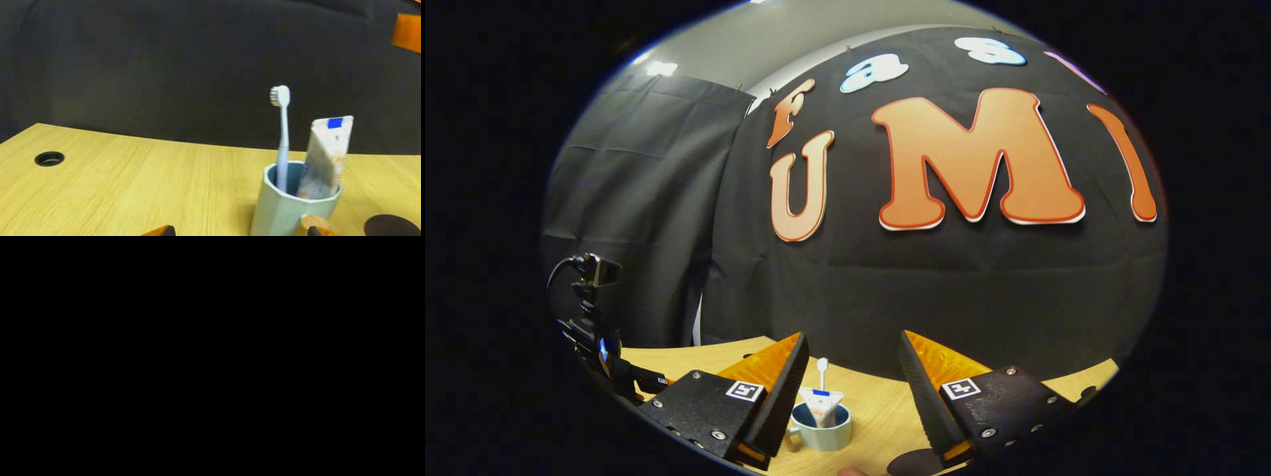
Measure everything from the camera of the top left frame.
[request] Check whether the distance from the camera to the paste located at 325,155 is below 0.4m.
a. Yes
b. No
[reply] a.
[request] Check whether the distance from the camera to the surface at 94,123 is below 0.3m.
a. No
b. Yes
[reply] a.
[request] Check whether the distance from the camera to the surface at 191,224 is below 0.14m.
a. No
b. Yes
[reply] a.
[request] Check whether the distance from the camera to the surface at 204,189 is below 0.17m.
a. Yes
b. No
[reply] b.
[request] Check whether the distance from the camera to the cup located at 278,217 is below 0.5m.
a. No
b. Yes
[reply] b.
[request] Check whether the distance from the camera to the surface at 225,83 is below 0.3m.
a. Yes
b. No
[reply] b.
